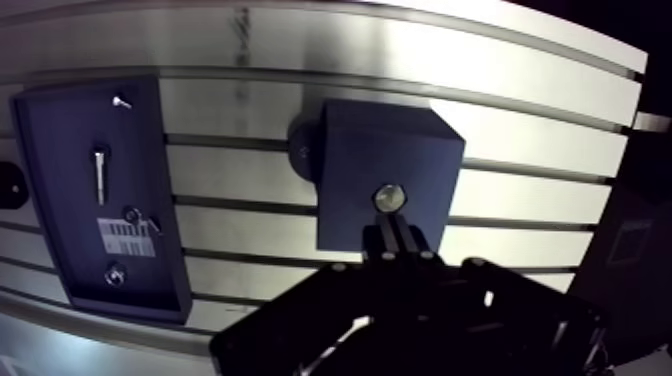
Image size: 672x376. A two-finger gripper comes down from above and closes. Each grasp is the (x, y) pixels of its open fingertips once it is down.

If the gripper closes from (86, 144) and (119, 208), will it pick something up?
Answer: No

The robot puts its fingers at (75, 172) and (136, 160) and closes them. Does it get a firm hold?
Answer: Yes

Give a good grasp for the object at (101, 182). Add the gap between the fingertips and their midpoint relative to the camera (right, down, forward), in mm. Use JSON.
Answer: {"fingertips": [[91, 171], [116, 176]], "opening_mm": 24, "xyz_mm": [-170, -14, 265]}

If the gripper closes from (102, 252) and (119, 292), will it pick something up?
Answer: No

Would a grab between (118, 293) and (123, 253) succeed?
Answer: No

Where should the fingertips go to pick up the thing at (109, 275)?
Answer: [[91, 275], [147, 271]]

